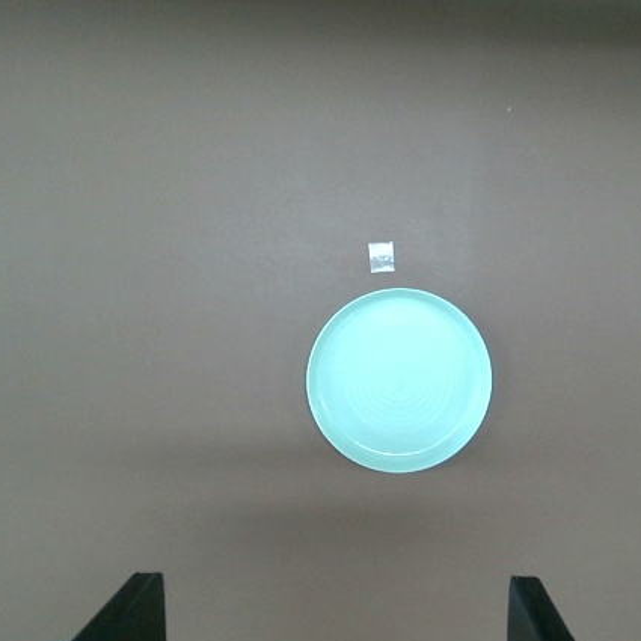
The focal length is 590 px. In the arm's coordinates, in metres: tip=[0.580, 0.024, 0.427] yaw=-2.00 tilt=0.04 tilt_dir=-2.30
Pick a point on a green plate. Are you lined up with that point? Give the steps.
Green plate: at (398, 368)
Where the gripper would land: (348, 387)
Gap right in the picture ≈ 0.051 m
Gap up in the picture ≈ 0.018 m
Picture right, in the arm's axes = (cos(yaw), sin(yaw)) = (cos(-2.00), sin(-2.00)) = (-0.416, -0.909)
Picture up, in the arm's axes = (-sin(yaw), cos(yaw)) = (0.909, -0.416)
Move = gap right × picture right + gap up × picture up = 0.051 × (-0.416, -0.909) + 0.018 × (0.909, -0.416) = (-0.005, -0.054) m
New position = tip + move = (0.580, 0.024) + (-0.005, -0.054) = (0.575, -0.030) m
Distance to move = √((-0.005)² + (-0.054)²) = 0.054 m
Lined up (within 0.02 m)? 0.054 ≥ 0.02, so no
